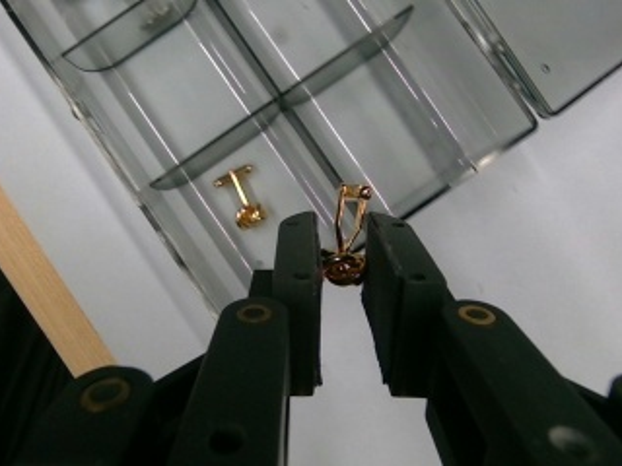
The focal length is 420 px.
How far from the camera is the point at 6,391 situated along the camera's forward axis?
0.24m

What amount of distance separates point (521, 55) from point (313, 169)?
10.4 cm

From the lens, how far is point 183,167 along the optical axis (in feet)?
0.58

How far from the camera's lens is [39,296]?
0.20 m

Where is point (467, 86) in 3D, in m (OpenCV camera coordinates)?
(0.067, -0.063, 0.182)

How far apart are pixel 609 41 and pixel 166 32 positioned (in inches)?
7.55

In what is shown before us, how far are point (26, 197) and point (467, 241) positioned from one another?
19.0cm

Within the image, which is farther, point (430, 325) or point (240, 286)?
point (240, 286)

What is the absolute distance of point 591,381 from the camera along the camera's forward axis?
7.33 inches

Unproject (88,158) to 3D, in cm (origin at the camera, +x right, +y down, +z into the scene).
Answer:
(-9.5, -3.2, 17.9)

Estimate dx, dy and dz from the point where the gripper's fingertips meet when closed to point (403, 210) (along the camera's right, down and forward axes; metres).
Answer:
(0.032, -0.016, 0.070)

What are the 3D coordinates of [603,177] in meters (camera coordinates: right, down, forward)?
(0.128, -0.024, 0.185)

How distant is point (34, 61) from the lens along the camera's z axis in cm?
17.8

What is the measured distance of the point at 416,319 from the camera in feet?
0.24

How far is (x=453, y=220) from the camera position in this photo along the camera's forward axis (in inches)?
7.22

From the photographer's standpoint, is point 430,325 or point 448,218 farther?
point 448,218

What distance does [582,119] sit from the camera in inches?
7.28

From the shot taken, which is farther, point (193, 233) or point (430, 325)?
point (193, 233)

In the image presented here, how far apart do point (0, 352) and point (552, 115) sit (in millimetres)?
313

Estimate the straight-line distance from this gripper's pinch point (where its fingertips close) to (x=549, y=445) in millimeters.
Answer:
71

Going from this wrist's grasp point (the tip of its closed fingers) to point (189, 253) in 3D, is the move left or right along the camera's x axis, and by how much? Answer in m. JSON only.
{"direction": "left", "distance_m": 0.058}

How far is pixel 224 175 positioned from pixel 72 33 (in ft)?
0.29

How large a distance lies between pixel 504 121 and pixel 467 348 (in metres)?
0.15

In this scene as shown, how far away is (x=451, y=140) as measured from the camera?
0.18 meters

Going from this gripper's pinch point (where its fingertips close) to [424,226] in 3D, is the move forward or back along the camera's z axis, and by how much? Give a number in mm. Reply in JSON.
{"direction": "forward", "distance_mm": 70}
